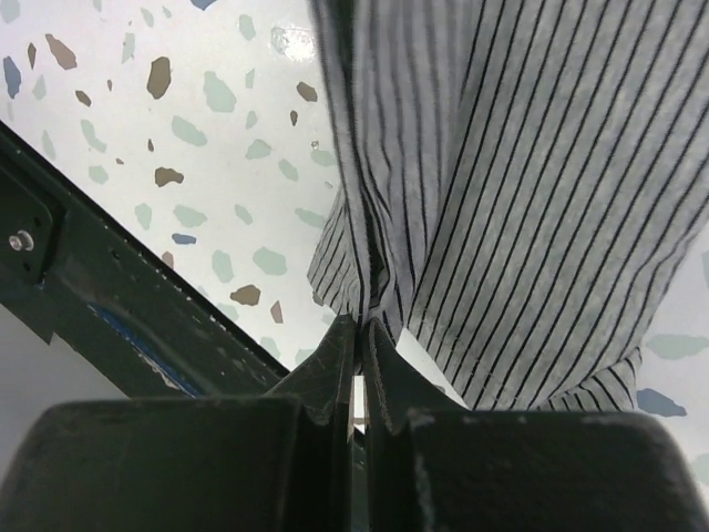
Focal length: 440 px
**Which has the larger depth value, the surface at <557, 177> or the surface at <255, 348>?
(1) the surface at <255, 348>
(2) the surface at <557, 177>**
1

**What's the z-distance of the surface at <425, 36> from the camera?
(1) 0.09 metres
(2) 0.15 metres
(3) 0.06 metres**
2

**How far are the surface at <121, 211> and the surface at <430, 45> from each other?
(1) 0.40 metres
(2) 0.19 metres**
2

